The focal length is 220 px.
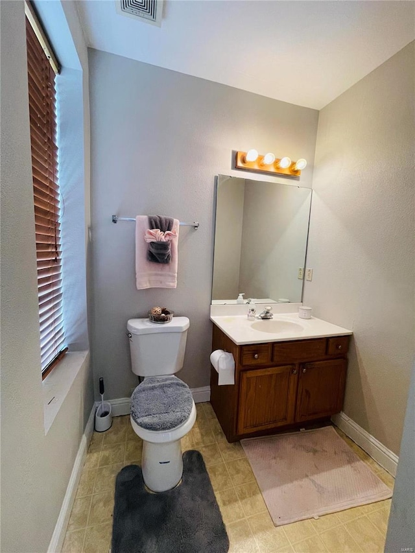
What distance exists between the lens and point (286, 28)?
125 cm

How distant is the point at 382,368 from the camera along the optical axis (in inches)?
56.2

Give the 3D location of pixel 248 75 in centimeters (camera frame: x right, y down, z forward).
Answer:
(29, -142, 158)

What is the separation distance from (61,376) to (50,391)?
0.13 m

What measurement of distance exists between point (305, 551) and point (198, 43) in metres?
2.70

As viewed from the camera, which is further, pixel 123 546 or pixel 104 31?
pixel 104 31

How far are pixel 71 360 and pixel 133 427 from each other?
21.7 inches

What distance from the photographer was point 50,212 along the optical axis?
1202mm

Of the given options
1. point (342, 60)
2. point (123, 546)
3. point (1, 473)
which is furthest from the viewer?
point (342, 60)

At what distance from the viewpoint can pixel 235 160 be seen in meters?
1.78

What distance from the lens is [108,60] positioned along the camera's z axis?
4.80ft

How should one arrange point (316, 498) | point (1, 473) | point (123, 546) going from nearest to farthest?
point (1, 473) < point (123, 546) < point (316, 498)

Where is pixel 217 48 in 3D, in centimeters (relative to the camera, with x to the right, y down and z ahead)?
(6, -140, 138)

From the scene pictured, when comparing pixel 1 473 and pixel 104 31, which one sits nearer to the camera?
pixel 1 473

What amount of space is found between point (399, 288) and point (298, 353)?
0.72m

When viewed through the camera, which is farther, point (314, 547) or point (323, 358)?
point (323, 358)

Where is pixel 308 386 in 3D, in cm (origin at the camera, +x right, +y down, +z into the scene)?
(71, 77, 158)

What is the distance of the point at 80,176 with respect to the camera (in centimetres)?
133

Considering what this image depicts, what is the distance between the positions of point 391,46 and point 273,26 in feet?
2.33

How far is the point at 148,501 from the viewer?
116 centimetres

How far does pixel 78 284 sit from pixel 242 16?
175cm

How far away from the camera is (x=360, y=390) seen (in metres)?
1.57

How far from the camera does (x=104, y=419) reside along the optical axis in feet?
5.25
